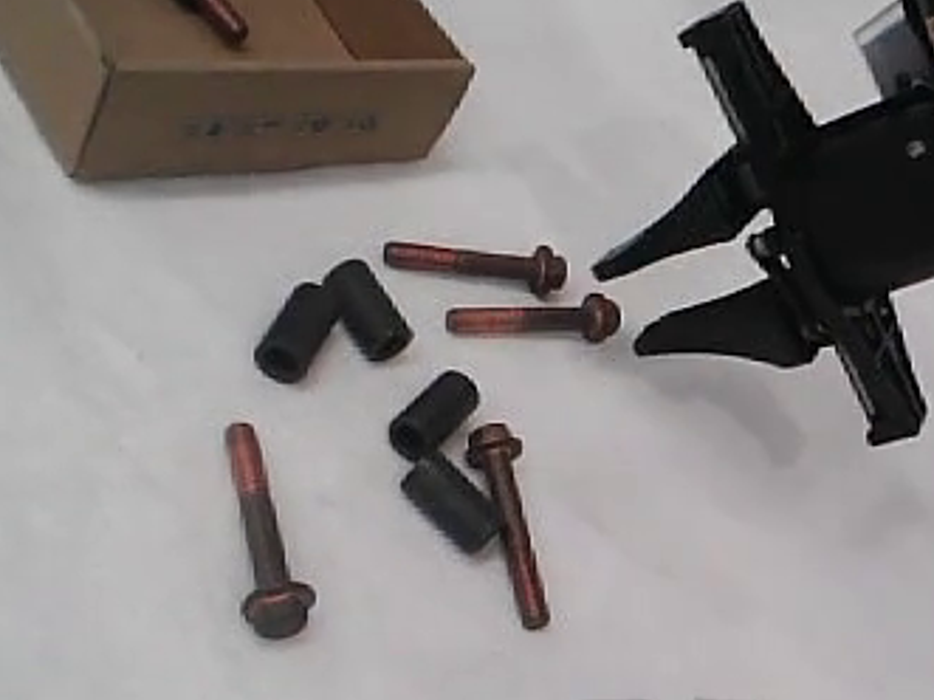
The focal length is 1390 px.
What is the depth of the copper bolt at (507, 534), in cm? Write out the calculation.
Real span ≈ 7.1 cm
Edge pixels: (489, 424), (522, 624)
Span in the image = √((522 − 489)² + (624 − 424)²) = 203 px
Depth = focal length × real span / span in the image = 1390 × 7.1 / 203 = 48.6 cm
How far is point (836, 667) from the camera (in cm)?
51.8
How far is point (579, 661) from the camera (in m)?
0.457
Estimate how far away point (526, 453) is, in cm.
49.9
